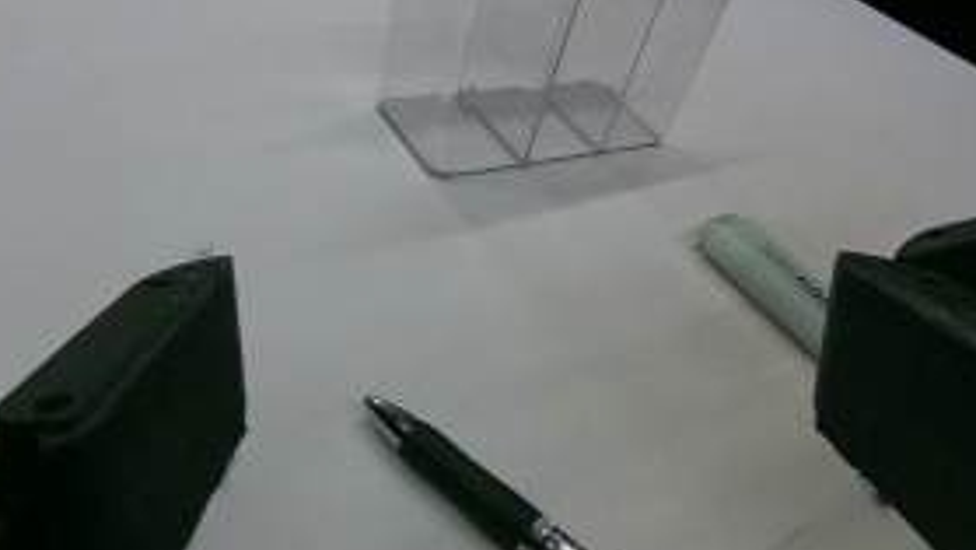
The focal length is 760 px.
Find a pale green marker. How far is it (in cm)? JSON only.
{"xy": [760, 282], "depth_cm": 27.6}
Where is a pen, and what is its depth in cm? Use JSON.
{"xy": [519, 534], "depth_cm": 18.1}
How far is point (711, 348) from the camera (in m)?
0.258
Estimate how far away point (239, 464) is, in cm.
18.5
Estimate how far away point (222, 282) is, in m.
0.091
